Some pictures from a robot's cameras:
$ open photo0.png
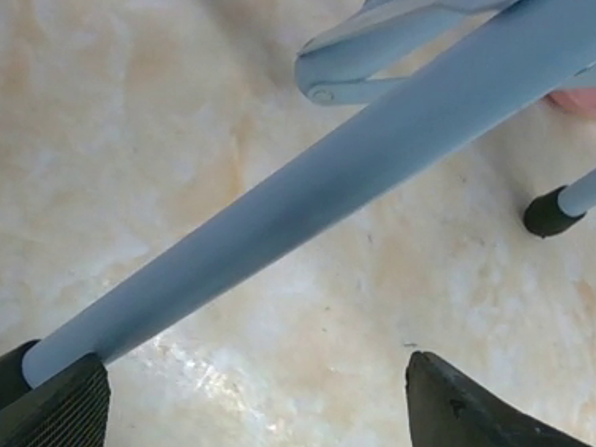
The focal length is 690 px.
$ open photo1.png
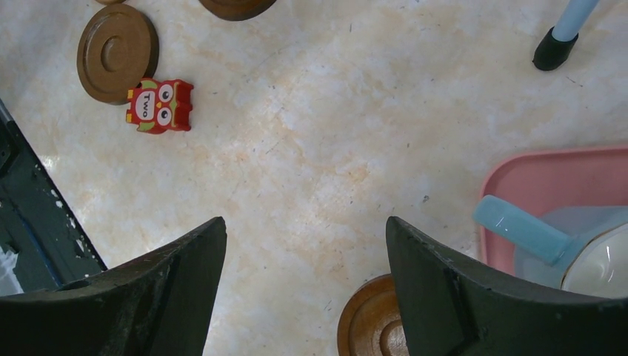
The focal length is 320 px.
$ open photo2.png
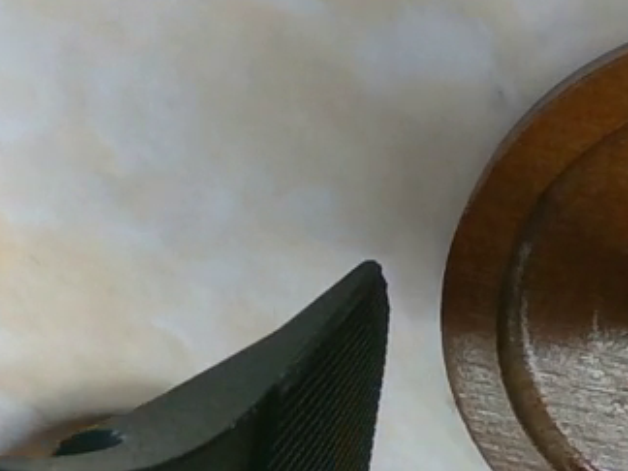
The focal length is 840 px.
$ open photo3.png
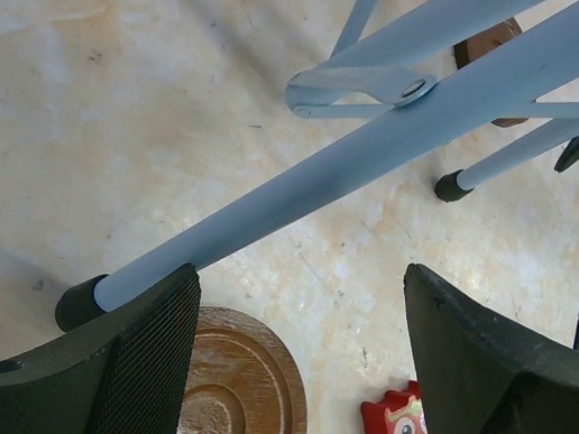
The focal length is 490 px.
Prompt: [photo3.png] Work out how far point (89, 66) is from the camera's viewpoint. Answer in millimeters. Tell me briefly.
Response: Close to 212 mm.

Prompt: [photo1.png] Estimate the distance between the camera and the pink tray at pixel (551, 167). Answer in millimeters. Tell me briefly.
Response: Estimated at 222 mm.

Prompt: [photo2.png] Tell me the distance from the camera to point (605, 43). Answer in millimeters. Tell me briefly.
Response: Maybe 134 mm.

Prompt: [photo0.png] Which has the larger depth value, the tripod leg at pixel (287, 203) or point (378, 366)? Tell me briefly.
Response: That's point (378, 366).

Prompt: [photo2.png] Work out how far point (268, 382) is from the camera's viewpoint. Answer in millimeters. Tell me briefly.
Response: 96 mm from the camera.

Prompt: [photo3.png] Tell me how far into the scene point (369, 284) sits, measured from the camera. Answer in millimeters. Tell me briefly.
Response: Depth: 292 mm.

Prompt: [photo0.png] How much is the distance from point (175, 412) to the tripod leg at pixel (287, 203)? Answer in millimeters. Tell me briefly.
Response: It's about 110 mm.

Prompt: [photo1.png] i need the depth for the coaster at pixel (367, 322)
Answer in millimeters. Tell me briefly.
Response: 254 mm or so.

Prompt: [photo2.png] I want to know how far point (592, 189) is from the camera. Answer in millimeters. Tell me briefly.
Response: 136 mm from the camera.

